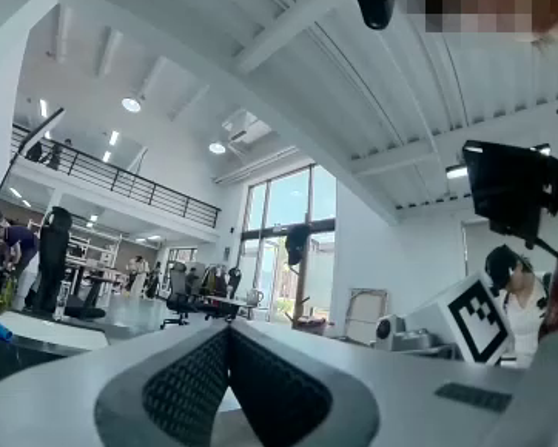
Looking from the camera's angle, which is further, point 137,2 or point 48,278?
point 48,278

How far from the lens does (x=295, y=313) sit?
17.240 feet

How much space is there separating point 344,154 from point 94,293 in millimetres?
2899

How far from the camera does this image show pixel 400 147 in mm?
2544

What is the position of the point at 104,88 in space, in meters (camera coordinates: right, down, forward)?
(-5.094, -4.065, 5.016)

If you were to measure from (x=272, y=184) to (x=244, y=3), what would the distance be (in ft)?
19.265

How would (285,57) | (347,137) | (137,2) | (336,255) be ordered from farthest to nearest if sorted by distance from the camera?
1. (336,255)
2. (347,137)
3. (285,57)
4. (137,2)

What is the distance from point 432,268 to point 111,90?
902.7cm

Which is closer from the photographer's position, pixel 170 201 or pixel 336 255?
pixel 336 255

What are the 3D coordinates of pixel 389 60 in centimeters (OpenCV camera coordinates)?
(91.7, -122.8, 155.4)

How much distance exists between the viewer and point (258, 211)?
7.003 metres

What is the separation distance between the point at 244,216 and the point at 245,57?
590.8 cm

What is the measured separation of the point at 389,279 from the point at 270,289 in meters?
2.910

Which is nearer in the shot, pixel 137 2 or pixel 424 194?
pixel 137 2

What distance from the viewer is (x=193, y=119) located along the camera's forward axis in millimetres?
6340

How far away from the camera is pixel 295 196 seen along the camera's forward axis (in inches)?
249.68

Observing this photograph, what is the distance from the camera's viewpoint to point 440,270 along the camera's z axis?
141.63 inches

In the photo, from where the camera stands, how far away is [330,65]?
1.672 m

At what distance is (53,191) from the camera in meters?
4.072

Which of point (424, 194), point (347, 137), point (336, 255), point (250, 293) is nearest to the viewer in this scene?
point (347, 137)

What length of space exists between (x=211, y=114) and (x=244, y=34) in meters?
5.295

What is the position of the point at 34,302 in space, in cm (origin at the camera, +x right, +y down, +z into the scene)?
(-167.3, 62.8, 106.2)

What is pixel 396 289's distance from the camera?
12.989 feet
